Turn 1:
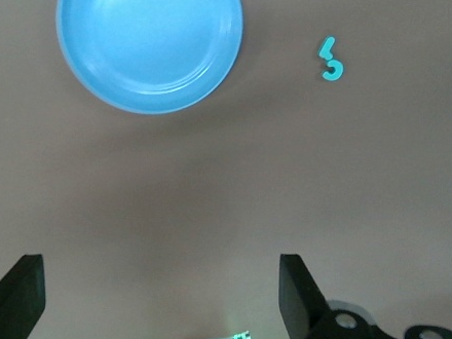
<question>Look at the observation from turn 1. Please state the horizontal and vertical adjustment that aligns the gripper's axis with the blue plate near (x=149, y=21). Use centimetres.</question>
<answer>Left 3.3 cm; up 13.9 cm</answer>
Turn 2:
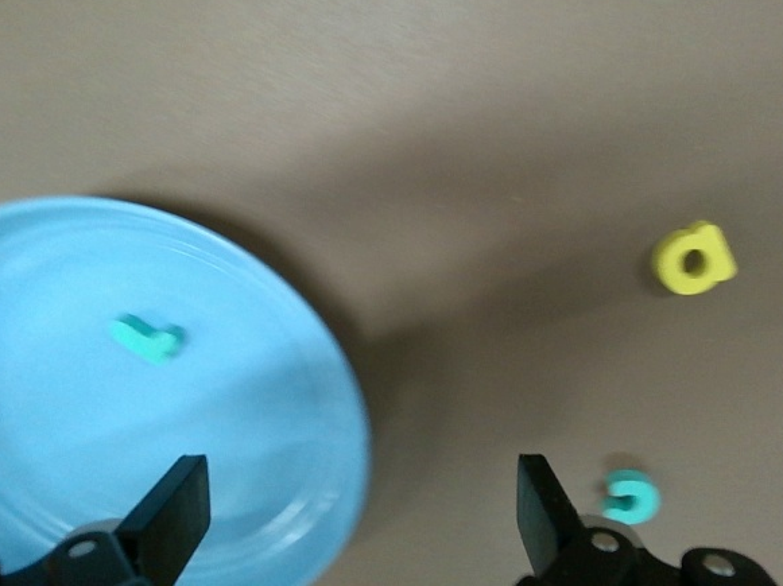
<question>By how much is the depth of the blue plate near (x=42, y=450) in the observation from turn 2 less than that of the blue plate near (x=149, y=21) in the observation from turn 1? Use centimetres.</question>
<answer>21.4 cm</answer>
